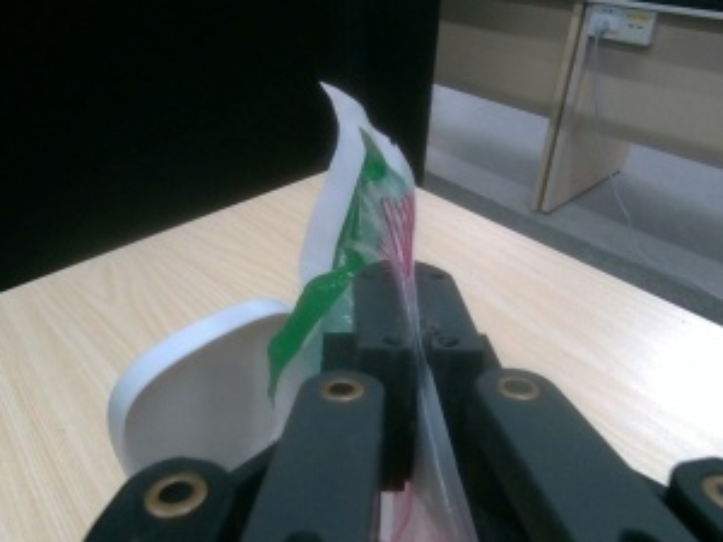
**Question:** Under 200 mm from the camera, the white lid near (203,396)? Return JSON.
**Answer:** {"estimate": true}

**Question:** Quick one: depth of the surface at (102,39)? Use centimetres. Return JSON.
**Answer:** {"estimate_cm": 82.2}

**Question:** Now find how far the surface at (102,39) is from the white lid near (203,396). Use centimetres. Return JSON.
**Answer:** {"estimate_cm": 85.7}

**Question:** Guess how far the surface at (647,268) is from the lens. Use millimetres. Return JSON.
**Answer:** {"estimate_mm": 1696}

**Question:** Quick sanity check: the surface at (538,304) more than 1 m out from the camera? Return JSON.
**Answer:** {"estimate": false}

